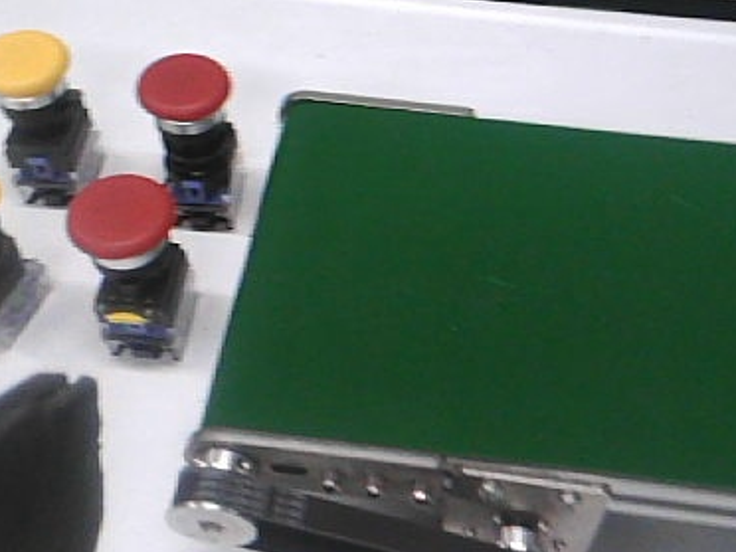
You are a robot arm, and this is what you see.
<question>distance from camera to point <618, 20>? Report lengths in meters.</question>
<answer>0.536 meters from the camera.</answer>
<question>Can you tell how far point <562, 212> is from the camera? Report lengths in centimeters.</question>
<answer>36.3 centimeters, roughly.</answer>
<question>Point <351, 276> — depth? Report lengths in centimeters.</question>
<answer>Estimated at 34.7 centimeters.</answer>
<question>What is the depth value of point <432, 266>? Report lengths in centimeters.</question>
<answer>Roughly 34.9 centimeters.</answer>
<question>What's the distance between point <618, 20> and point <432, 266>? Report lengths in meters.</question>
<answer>roughly 0.263 meters</answer>
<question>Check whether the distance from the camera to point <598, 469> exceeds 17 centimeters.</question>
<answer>yep</answer>
